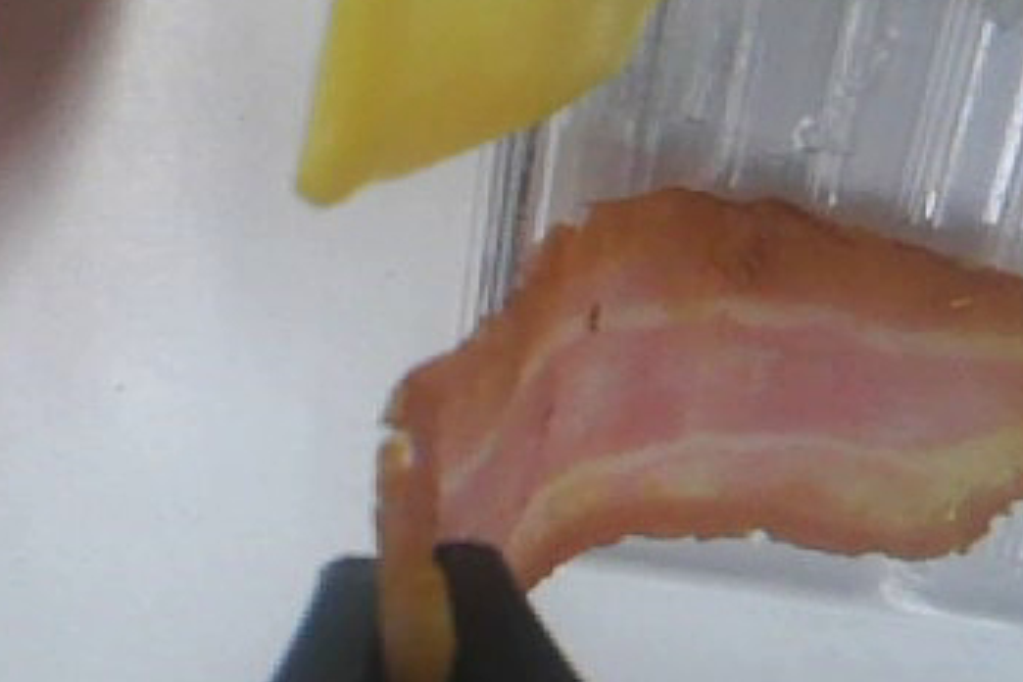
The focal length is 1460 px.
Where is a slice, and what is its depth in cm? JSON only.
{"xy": [701, 368], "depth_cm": 17.5}
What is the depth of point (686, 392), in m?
0.175
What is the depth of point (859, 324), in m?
0.175
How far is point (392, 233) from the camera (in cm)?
18.8
